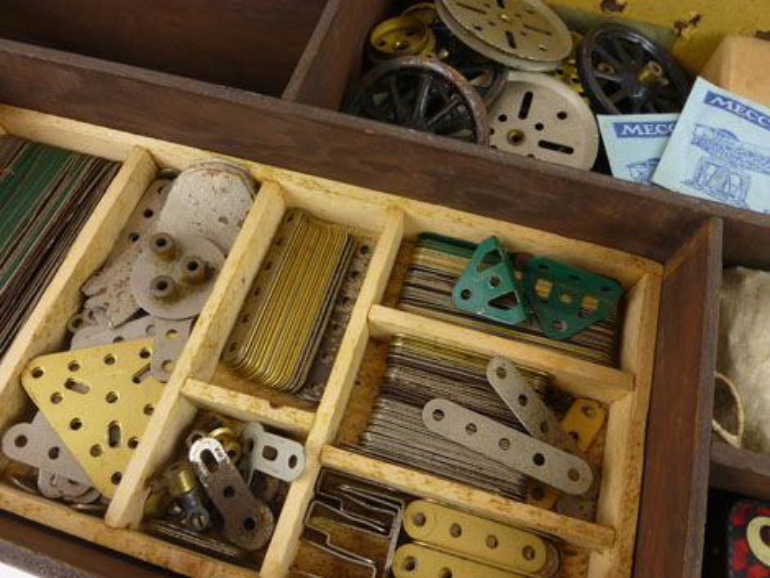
**The silver metal plate at column 508, row 446 length (inches)? Leave out the unit.**
2.5

**What's the camera's distance to the brass flat plate at column 97, row 403 (inches)? Leave out the unit.**
13.4

**Could you tell me whether the brass flat plate at column 97, row 403 would fit into a gap 2.9 in wide? Yes or no?**
yes

**For a two-finger grasp, how wide is the silver metal plate at column 508, row 446 (inches)? Leave out the unit.**
0.5

**How much distance lies between the bundle of metal strip at column 439, row 303 and the brass flat plate at column 97, row 403, point to point (inches)? Leave out the unit.**
5.0

**Length of the bundle of metal strip at column 439, row 303 (longest side) (inches)? Leave out the unit.**
3.3

**So how far away from us is the bundle of metal strip at column 439, row 303 in this picture (inches)? Leave out the unit.**
14.1

